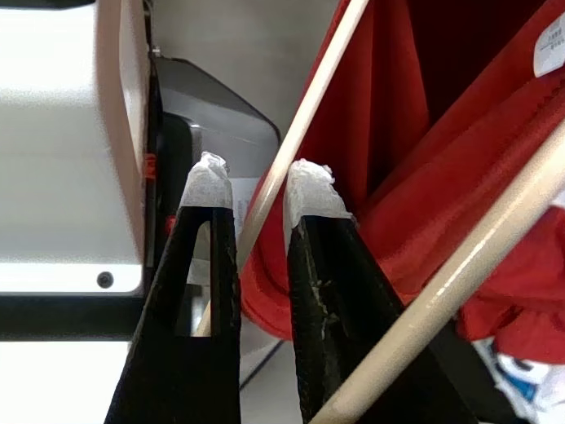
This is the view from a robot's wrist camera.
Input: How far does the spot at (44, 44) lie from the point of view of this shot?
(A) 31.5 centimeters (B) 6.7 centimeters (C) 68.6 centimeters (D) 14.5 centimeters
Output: D
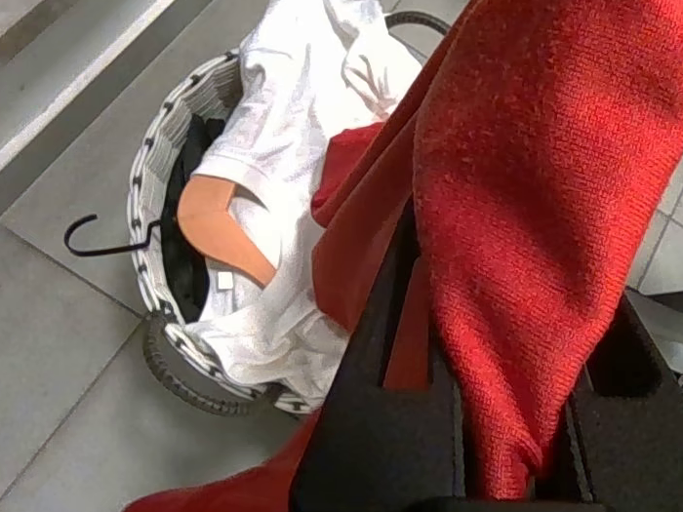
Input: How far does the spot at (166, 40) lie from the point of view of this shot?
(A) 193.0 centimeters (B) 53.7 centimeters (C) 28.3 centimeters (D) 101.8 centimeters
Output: D
